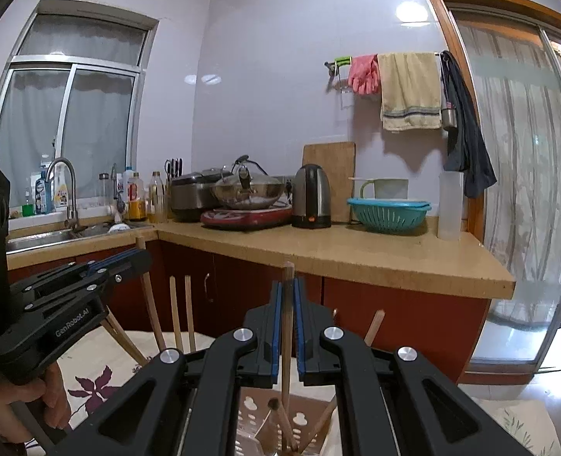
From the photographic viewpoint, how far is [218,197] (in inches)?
36.48

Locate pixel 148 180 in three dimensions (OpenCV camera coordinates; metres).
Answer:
(-0.813, -0.293, 1.281)

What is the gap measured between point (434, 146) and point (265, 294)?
846mm

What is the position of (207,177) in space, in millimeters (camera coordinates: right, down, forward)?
(-335, -232, 1044)

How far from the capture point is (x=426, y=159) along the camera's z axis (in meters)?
0.805

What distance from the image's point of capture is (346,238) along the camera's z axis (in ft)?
2.221

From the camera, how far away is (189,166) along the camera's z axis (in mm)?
1631

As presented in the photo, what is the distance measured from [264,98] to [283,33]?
0.454 meters

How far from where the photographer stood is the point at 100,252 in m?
0.686

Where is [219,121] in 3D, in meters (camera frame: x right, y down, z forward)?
(-0.404, -0.699, 1.423)

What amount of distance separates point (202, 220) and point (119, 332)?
772mm

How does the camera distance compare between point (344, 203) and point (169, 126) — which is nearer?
point (344, 203)

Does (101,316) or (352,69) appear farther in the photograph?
(352,69)

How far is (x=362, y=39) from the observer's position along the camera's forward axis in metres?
0.838

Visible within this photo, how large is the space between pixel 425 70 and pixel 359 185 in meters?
0.589

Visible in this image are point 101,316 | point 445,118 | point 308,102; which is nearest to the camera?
point 101,316

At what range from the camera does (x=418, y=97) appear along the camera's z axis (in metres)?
0.703

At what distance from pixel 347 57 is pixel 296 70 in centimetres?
32.6

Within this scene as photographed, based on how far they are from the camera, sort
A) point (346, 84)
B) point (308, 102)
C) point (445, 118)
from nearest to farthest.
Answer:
1. point (445, 118)
2. point (346, 84)
3. point (308, 102)

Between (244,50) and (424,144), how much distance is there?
125.4cm

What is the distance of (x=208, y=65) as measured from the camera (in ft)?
4.737

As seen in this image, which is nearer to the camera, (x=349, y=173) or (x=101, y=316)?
(x=101, y=316)

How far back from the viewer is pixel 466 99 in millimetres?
581
